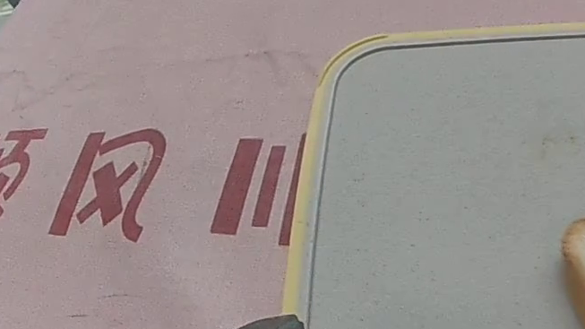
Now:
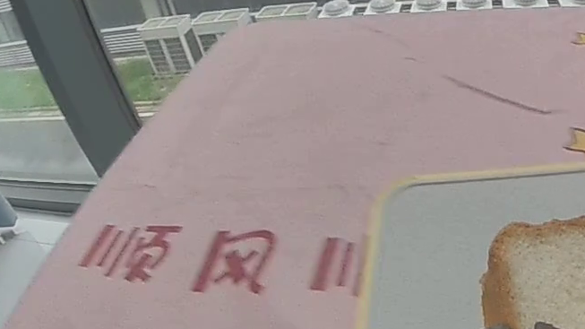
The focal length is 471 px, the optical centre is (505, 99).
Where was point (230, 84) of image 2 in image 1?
out of view
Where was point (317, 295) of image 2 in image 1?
[223, 242]
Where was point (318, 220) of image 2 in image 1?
[232, 110]
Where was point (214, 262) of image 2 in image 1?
[81, 184]
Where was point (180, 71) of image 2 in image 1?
out of view
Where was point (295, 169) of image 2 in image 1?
[205, 32]
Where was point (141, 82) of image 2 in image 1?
out of view
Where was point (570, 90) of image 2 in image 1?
out of view
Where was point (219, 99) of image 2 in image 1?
out of view
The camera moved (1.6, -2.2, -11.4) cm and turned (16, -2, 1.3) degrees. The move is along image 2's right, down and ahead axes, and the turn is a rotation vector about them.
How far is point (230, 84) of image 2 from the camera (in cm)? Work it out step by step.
In image 1: out of view, so can't triangulate
Depth by eye ≈ 41.3 cm
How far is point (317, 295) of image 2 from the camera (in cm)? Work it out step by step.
In image 1: (223, 242)
Lens distortion: too large to triangulate
Depth by eye ≈ 23.1 cm
